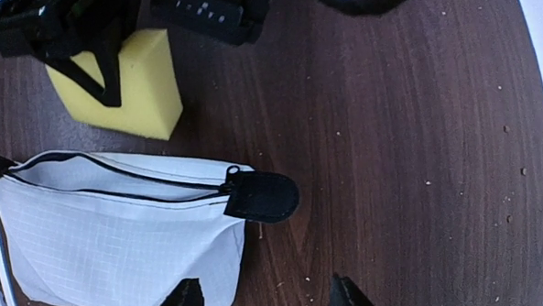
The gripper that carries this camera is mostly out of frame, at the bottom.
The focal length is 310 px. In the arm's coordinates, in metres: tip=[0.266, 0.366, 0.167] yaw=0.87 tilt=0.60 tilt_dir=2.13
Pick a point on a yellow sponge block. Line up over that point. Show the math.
Yellow sponge block: pixel (151, 108)
Going straight down, the gripper lands at: (233, 237)
Error right in the image ≈ -0.052 m
Error up in the image ≈ 0.082 m
Image right, in the arm's axes = (cos(yaw), sin(yaw)) = (cos(0.87), sin(0.87)) = (0.645, 0.764)
Image up, in the arm's axes = (-sin(yaw), cos(yaw)) = (-0.764, 0.645)
Move = error right · image right + error up · image up = -0.052 · (0.645, 0.764) + 0.082 · (-0.764, 0.645) = (-0.096, 0.013) m
Target = tip + move = (0.266, 0.366) + (-0.096, 0.013) = (0.170, 0.379) m
Length of the move = √((-0.096)² + 0.013²) = 0.097 m
Already lined up (within 0.02 m)? 0.097 ≥ 0.02, so no
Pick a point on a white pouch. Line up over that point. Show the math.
White pouch: pixel (106, 230)
Going straight down, the gripper lands at: (233, 237)
Error right in the image ≈ -0.081 m
Error up in the image ≈ 0.005 m
Image right, in the arm's axes = (cos(yaw), sin(yaw)) = (cos(0.87), sin(0.87)) = (0.645, 0.764)
Image up, in the arm's axes = (-sin(yaw), cos(yaw)) = (-0.764, 0.645)
Move = error right · image right + error up · image up = -0.081 · (0.645, 0.764) + 0.005 · (-0.764, 0.645) = (-0.056, -0.059) m
Target = tip + move = (0.266, 0.366) + (-0.056, -0.059) = (0.210, 0.307) m
Length of the move = √((-0.056)² + (-0.059)²) = 0.081 m
Already lined up (within 0.02 m)? 0.081 ≥ 0.02, so no
